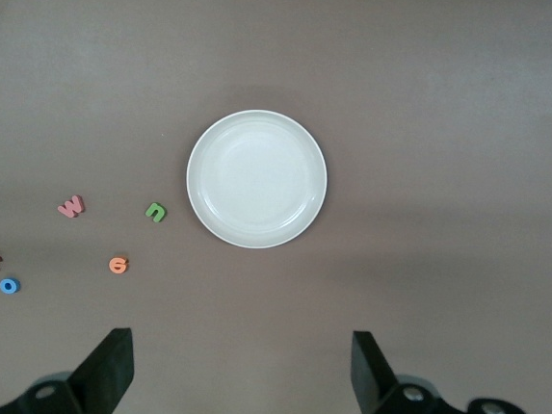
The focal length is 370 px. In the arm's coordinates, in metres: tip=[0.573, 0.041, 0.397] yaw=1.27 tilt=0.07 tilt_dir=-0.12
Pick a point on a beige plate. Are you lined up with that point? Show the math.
Beige plate: pixel (256, 179)
Going straight down, the gripper lands at: (257, 195)
Offset right in the image: about 0.000 m
Offset up in the image: about 0.024 m
Image right, in the arm's axes = (cos(yaw), sin(yaw)) = (cos(1.27), sin(1.27)) = (0.296, 0.955)
Image up, in the arm's axes = (-sin(yaw), cos(yaw)) = (-0.955, 0.296)
Move = offset right * image right + offset up * image up = 0.000 * (0.296, 0.955) + 0.024 * (-0.955, 0.296) = (-0.023, 0.007) m
Goal = tip + move = (0.573, 0.041) + (-0.023, 0.007) = (0.550, 0.048) m
Length of the move = sqrt((-0.023)^2 + 0.007^2) = 0.024 m
Lined up (within 0.02 m)? 0.024 >= 0.02, so no
